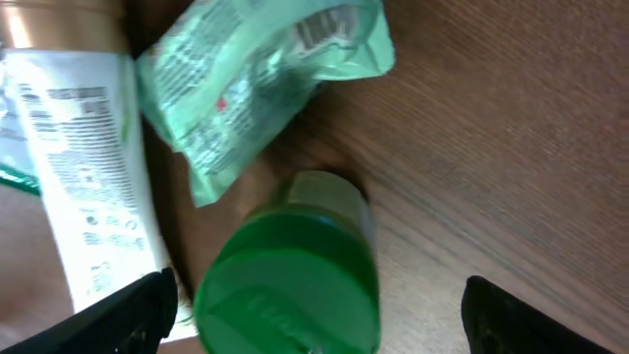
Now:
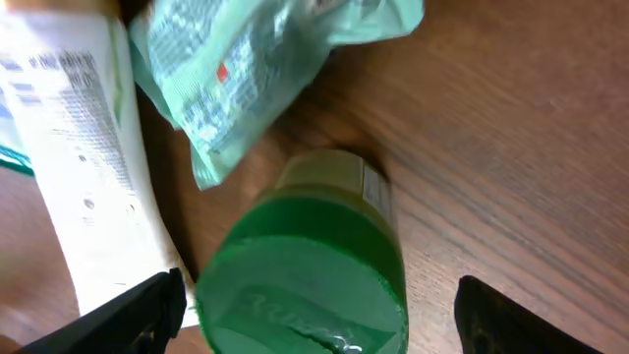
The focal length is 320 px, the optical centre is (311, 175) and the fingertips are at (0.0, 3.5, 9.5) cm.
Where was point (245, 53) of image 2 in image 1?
[242, 88]
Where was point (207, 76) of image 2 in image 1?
[208, 107]
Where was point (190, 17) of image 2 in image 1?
[193, 55]
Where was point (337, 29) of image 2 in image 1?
[323, 67]
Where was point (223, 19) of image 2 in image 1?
[224, 58]
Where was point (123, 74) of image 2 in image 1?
[130, 103]
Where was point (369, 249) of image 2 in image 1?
[351, 260]
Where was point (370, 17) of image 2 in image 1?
[350, 59]
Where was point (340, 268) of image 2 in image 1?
[325, 277]
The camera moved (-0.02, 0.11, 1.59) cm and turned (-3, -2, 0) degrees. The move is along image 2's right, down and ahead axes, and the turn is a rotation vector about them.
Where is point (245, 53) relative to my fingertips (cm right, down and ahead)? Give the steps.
In image 1: (242, 88)
Lens distortion: small
Corrected for the turn = (242, 88) rotated by (3, 2, 0) degrees = (253, 70)
Shift in y = 70 - 53 = 17 px
Pixels from centre = 70 - 175 = -105 px
Depth = (focal length × move down - pixels from centre × move ahead) / shift = (320 × 0.11 - (-105) × 1.59) / 17 = (35.2 - (-166.95)) / 17 = 202.15 / 17 = 11.9 cm
Right of the camera = (x - centre x) × depth / focal length = (245 - 311) × 11.9 / 320 = -2.5 cm
Down from the camera = (y - centre y) × depth / focal length = (53 - 175) × 11.9 / 320 = -4.5 cm
From the fingertips = (right, down, depth) - fingertips = (-2.5, -4.5, 11.9) - (0.0, 3.5, 9.5) = (-2.5, -8.0, 2.4) cm
Would closing now pinch that exact spot? no
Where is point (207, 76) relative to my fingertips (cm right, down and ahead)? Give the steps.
In image 1: (208, 107)
Lens distortion: small
Corrected for the turn = (208, 107) rotated by (3, 2, 0) degrees = (219, 90)
Shift in y = 90 - 76 = 14 px
Pixels from centre = 90 - 175 = -85 px
Depth = (focal length × move down - pixels from centre × move ahead) / shift = (320 × 0.11 - (-85) × 1.59) / 14 = (35.2 - (-135.15)) / 14 = 170.35 / 14 = 12.2 cm
Right of the camera = (x - centre x) × depth / focal length = (207 - 311) × 12.2 / 320 = -4.0 cm
Down from the camera = (y - centre y) × depth / focal length = (76 - 175) × 12.2 / 320 = -3.8 cm
From the fingertips = (right, down, depth) - fingertips = (-4.0, -3.8, 12.2) - (0.0, 3.5, 9.5) = (-4.0, -7.3, 2.7) cm
Would closing now pinch that exact spot? no
